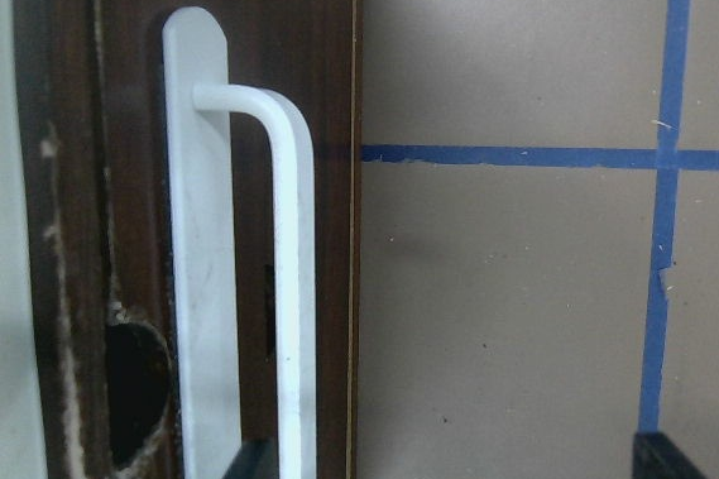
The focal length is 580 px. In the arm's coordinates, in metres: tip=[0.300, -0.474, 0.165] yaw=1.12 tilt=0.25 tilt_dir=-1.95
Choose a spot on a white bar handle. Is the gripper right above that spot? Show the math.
White bar handle: at (200, 97)
Spot straight below the gripper: (506, 307)
Gap right in the image ≈ -0.070 m
Gap up in the image ≈ 0.097 m
Image right, in the arm's axes = (cos(yaw), sin(yaw)) = (cos(1.12), sin(1.12)) = (0.436, 0.900)
Image up, in the arm's axes = (-sin(yaw), cos(yaw)) = (-0.900, 0.436)
Move = gap right × image right + gap up × image up = -0.070 × (0.436, 0.900) + 0.097 × (-0.900, 0.436) = (-0.118, -0.021) m
Goal = tip + move = (0.300, -0.474) + (-0.118, -0.021) = (0.182, -0.495) m
Distance to move = √((-0.118)² + (-0.021)²) = 0.120 m
Lined up (within 0.02 m)? 0.120 ≥ 0.02, so no
